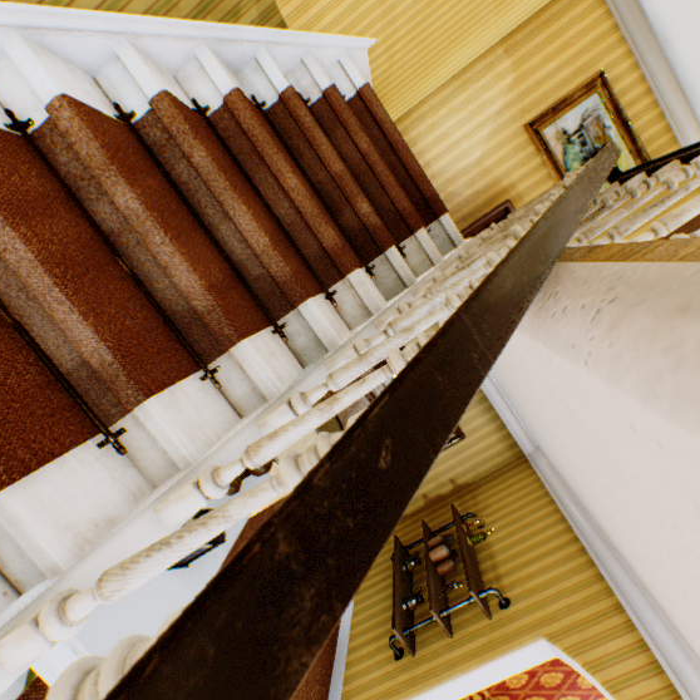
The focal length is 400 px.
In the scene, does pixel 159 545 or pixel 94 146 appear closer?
pixel 159 545

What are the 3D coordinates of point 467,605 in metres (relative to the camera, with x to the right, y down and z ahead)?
(1.20, 2.60, 4.03)

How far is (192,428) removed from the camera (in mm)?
1431

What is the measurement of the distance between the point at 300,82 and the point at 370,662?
527 centimetres

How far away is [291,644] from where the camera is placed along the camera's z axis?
0.41 meters

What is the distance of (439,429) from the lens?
2.13ft

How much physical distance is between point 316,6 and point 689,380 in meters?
2.72

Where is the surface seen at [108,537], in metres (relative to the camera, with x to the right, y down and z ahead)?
(-0.66, 0.51, 1.13)

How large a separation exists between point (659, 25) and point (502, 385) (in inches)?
168

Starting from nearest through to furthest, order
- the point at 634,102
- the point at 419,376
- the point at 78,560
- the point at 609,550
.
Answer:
the point at 419,376
the point at 78,560
the point at 609,550
the point at 634,102

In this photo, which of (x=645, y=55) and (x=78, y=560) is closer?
(x=78, y=560)

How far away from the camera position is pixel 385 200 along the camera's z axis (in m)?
2.73

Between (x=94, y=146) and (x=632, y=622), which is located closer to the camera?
(x=94, y=146)

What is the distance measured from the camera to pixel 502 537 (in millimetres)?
4515

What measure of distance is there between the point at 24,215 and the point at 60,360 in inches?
18.5

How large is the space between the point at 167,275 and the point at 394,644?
4226mm

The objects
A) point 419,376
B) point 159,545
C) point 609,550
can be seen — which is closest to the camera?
point 419,376

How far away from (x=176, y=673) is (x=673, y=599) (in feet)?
7.55

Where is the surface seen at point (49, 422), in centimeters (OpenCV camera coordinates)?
(-90, 22, 126)

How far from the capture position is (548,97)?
462 cm

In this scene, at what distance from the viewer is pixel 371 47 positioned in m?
3.01

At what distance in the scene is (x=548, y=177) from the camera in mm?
4801

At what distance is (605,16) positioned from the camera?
14.4 feet
